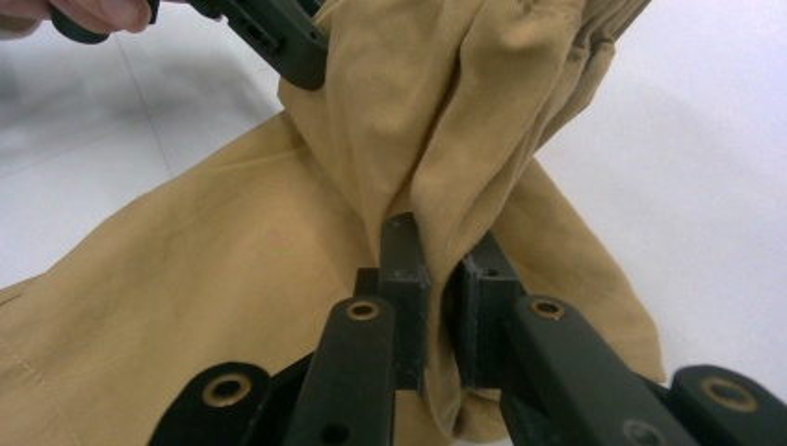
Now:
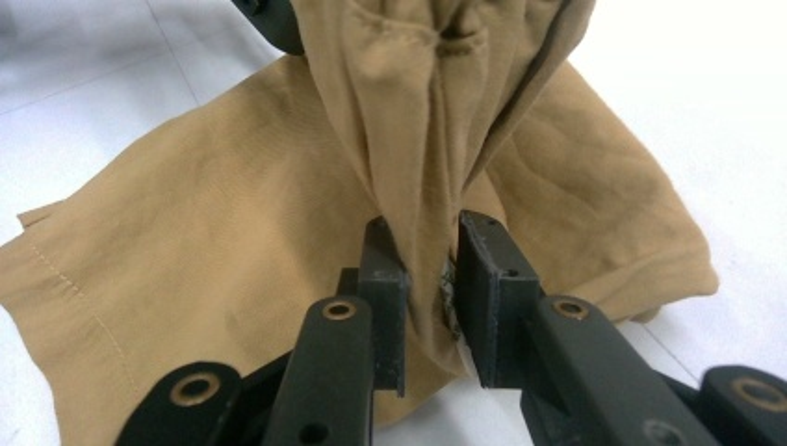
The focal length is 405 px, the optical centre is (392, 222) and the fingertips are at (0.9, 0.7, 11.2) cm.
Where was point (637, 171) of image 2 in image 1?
[597, 259]
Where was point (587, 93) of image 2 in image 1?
[549, 183]
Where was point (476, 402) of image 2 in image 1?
out of view
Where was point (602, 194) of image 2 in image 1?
[566, 276]
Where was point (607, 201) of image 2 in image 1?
[571, 284]
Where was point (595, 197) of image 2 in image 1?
[560, 278]
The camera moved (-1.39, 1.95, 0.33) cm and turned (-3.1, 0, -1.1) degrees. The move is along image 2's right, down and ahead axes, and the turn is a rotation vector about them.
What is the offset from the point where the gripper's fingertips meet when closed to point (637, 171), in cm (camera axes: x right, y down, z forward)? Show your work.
Same point in image 1: (597, 259)
Lens distortion: small
With the camera's turn undone = (597, 259) rotated by (3.1, 0, 1.1) degrees = (596, 241)
Disparity in y = 241 − 171 = 70 px
Pixels from centre = 241 − 222 = 19 px
Depth = (focal length × move down − pixels from centre × move ahead) / disparity = (405 × 1.95 − 19 × 0.33) / 70 = (789.75 − 6.27) / 70 = 783.48 / 70 = 11.2 cm
Right of the camera = (x − centre x) × depth / focal length = (637 − 392) × 11.2 / 405 = 6.8 cm
Down from the camera = (y − centre y) × depth / focal length = (171 − 222) × 11.2 / 405 = -1.4 cm
Offset = (right, down, depth) − fingertips = (6.8, -1.4, 11.2) − (0.9, 0.7, 11.2) = (5.9, -2.1, 0.0) cm
Between the fingers? no
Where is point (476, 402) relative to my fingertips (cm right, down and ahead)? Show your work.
Same point in image 1: out of view, so can't triangulate
Estimated depth ≈ 12.6 cm
Right of the camera = (x − centre x) × depth / focal length = (476 − 392) × 12.6 / 405 = 2.6 cm
Down from the camera = (y − centre y) × depth / focal length = (402 − 222) × 12.6 / 405 = 5.6 cm
Offset = (right, down, depth) − fingertips = (2.6, 5.6, 12.6) − (0.9, 0.7, 11.2) = (1.7, 4.9, 1.4) cm
Between the fingers? no
